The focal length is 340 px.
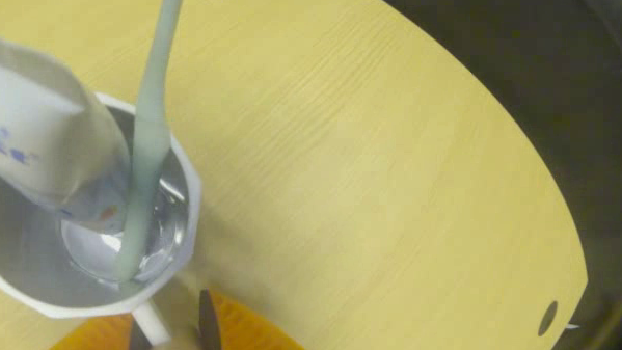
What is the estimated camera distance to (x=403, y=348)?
0.22m

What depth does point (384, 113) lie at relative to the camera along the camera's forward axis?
0.28 meters

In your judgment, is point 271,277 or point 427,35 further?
point 427,35

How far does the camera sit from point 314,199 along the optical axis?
0.23m

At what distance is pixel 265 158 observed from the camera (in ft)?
0.74

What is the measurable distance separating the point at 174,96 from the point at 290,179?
0.10m

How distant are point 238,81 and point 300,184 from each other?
0.10m

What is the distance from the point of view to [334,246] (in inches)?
8.85

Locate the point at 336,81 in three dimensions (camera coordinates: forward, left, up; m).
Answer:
(0.270, -0.026, 0.085)

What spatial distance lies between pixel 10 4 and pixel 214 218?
0.30 m

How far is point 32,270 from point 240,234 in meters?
0.13

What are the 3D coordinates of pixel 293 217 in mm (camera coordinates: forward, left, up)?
(220, 11, -32)

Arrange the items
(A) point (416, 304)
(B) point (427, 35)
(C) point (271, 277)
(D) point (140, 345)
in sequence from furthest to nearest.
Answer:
(B) point (427, 35)
(A) point (416, 304)
(C) point (271, 277)
(D) point (140, 345)

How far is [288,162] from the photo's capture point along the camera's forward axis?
230 millimetres

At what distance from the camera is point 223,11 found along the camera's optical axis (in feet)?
0.84

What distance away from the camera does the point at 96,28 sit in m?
0.21

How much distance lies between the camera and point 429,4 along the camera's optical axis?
0.34 meters

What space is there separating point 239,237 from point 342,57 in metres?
0.19

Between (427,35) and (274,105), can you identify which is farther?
(427,35)

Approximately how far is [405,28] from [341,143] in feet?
0.65

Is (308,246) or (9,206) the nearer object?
(9,206)

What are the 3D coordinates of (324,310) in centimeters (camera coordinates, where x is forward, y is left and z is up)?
(21.0, -1.7, -10.1)

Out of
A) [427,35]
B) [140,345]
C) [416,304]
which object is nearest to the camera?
[140,345]
